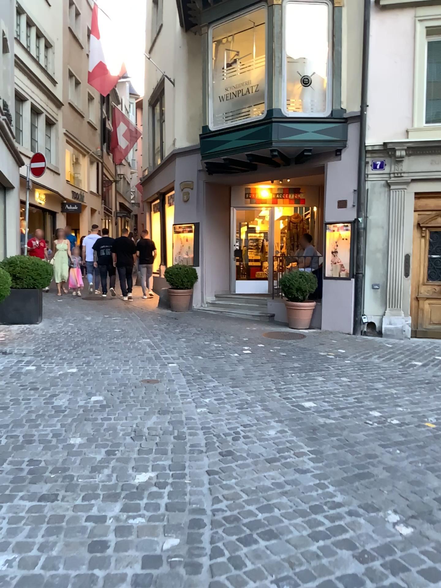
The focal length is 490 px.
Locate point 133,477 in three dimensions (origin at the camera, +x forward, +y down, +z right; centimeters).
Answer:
(279, 109, -49)

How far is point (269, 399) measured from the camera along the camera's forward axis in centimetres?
438

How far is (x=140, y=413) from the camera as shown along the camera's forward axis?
3908 millimetres

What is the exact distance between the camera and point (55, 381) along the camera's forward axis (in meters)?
4.65

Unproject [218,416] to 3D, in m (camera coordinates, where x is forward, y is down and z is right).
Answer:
(3.90, 1.02, -0.01)

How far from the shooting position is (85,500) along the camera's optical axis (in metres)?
2.51

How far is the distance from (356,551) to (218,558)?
0.60m

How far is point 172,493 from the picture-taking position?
2609mm

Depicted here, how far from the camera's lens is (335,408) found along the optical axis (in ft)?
13.7

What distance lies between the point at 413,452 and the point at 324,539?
1330 mm

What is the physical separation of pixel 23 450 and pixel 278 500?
1658mm

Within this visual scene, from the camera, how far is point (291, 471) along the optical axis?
9.55 ft

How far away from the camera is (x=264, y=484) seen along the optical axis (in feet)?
8.93

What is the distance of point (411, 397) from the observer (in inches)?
180

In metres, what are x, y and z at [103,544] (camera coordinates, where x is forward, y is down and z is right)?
(2.14, 1.13, -0.51)
